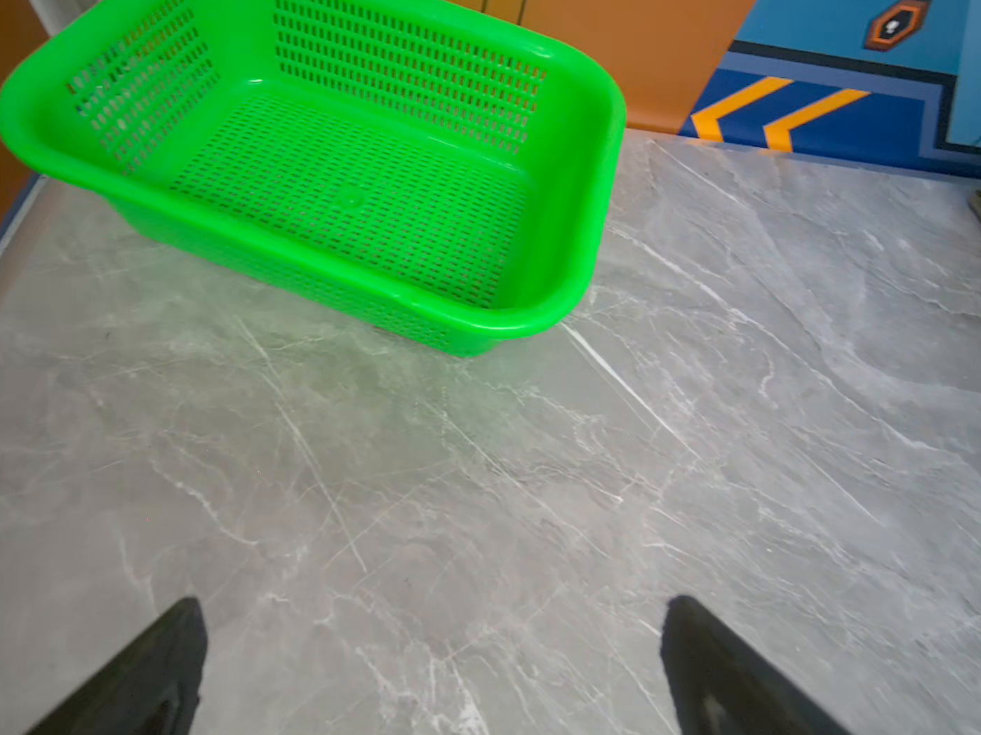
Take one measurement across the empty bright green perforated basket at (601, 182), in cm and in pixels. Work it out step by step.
Real size ~ 37.2 cm
Opposite edges: (63, 31), (602, 234)
Size in the image = sqrt((602 - 63)**2 + (234 - 31)**2) = 576 px
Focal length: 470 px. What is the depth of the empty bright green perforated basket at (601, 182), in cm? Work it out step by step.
Depth = focal length * real size / size in the image = 470 * 37.2 / 576 = 30.4 cm
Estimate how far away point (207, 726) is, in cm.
23.6
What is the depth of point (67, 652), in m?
0.244
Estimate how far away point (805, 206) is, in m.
0.468
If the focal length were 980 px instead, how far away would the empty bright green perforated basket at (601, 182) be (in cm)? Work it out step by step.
Depth = focal length * real size / size in the image = 980 * 37.2 / 576 = 63.3 cm
